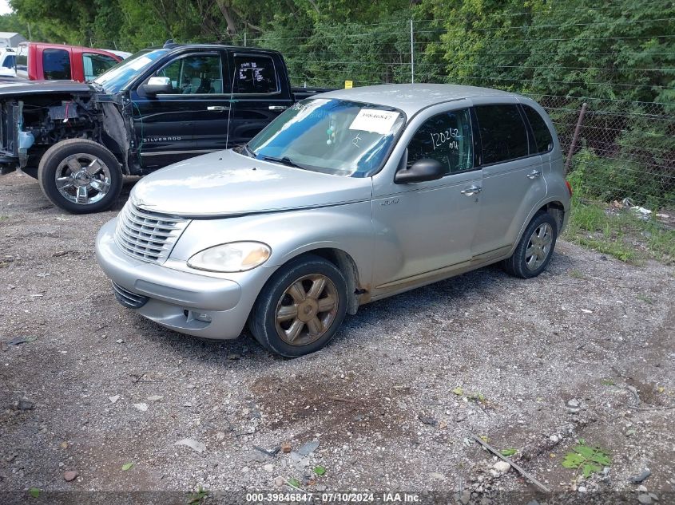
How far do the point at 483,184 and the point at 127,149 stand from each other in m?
4.71

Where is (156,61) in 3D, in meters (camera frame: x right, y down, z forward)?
(-2.26, -2.39, 8.13)

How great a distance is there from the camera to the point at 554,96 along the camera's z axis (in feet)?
35.4

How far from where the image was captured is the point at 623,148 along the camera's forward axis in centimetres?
984

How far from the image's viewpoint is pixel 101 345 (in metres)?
4.55

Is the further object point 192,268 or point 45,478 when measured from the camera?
point 192,268

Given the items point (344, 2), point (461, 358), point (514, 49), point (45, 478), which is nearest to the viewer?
point (45, 478)

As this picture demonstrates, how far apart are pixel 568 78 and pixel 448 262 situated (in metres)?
6.71

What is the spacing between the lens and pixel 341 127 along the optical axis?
5.19 meters

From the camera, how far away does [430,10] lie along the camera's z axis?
1535 cm

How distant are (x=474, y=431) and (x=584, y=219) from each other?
18.0 ft

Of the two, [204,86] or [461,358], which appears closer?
[461,358]

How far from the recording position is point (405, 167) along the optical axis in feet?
15.9

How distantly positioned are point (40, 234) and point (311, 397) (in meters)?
4.40

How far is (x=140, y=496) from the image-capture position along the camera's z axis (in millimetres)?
3129

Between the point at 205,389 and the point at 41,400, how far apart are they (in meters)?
0.96

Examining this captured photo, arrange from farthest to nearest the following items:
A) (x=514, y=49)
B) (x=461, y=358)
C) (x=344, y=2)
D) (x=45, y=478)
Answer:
1. (x=344, y=2)
2. (x=514, y=49)
3. (x=461, y=358)
4. (x=45, y=478)

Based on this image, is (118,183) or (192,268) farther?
(118,183)

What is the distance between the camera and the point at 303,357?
14.8 ft

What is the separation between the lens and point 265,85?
29.3ft

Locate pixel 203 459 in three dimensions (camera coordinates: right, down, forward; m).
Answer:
(-0.71, 1.09, 3.43)

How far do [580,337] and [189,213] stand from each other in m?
3.17

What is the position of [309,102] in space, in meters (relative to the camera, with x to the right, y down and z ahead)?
(-0.25, -1.32, 5.71)
